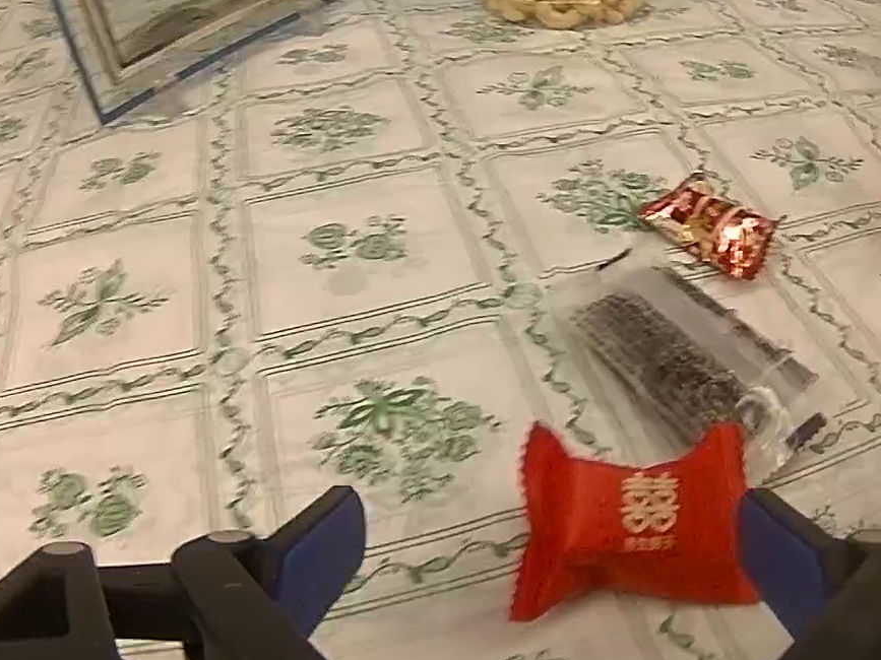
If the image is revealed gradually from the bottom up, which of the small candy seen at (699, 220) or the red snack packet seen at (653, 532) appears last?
The small candy.
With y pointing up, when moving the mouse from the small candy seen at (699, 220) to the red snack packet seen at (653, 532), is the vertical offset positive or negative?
Negative.
